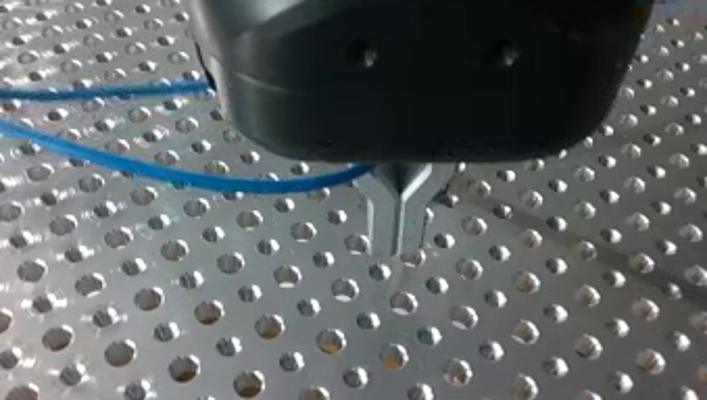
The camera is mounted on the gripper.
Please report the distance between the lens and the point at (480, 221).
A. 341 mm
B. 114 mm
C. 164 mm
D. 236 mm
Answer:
D.
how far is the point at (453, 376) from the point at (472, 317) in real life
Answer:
22 mm
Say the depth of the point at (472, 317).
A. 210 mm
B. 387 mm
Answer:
A.
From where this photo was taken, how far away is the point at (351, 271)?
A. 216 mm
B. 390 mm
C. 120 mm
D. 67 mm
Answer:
A.
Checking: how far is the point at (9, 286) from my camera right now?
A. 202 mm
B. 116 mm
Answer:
A.
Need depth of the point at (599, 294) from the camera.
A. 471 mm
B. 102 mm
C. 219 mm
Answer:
C.
